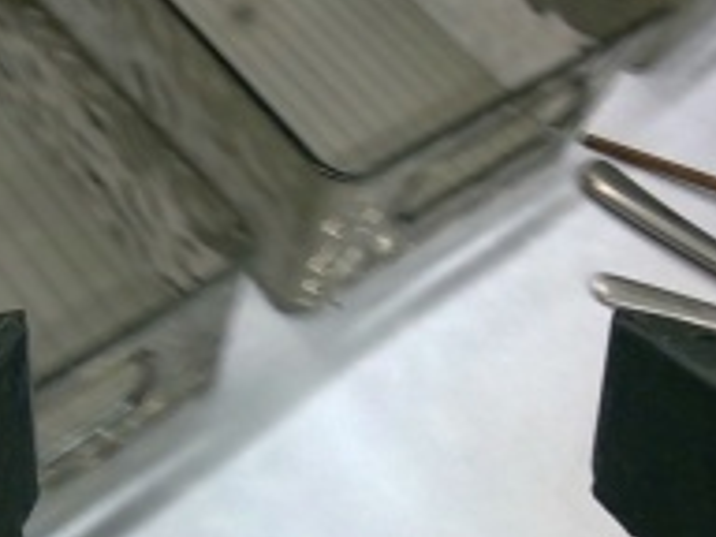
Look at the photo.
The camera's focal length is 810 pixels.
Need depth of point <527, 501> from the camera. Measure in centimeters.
around 26.2 centimeters
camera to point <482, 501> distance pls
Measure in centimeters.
around 25.8 centimeters
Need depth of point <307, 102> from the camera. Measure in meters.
around 0.327 meters
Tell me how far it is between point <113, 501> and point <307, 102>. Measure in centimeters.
around 17.5 centimeters
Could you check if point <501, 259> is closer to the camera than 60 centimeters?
yes
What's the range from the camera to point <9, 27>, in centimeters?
around 25.0 centimeters
